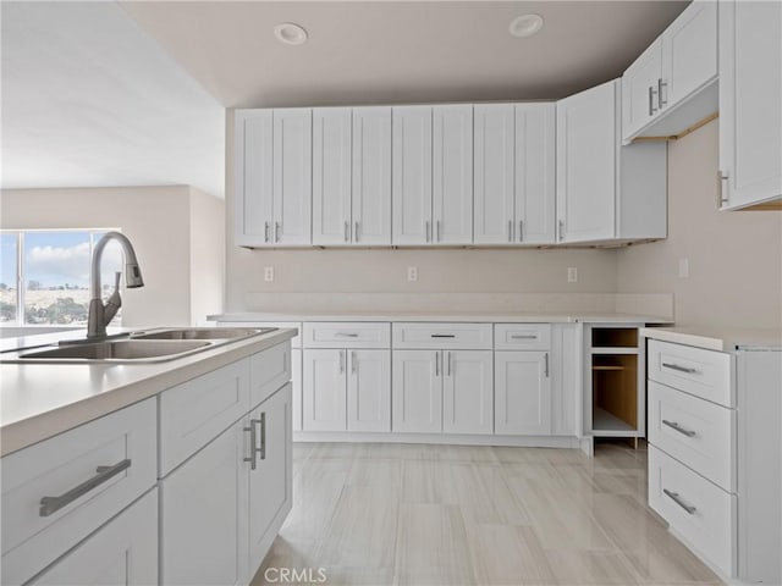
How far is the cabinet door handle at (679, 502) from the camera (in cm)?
174.2
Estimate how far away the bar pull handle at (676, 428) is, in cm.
174.6
